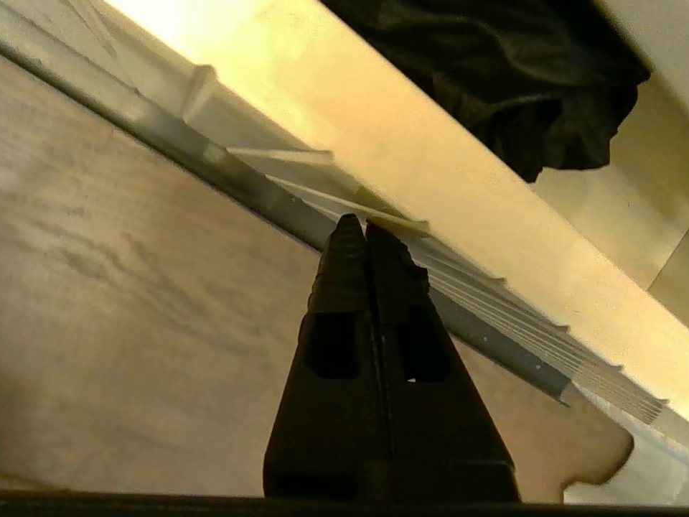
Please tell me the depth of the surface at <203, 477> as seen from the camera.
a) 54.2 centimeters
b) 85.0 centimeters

a) 54.2 centimeters

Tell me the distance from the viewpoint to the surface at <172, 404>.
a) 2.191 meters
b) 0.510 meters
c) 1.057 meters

b) 0.510 meters

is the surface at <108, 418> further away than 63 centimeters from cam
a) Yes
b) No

b) No

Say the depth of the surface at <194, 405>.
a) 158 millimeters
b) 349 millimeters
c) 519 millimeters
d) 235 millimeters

c) 519 millimeters

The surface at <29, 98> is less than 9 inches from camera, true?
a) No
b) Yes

a) No

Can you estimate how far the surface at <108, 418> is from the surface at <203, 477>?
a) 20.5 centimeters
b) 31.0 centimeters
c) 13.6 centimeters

c) 13.6 centimeters

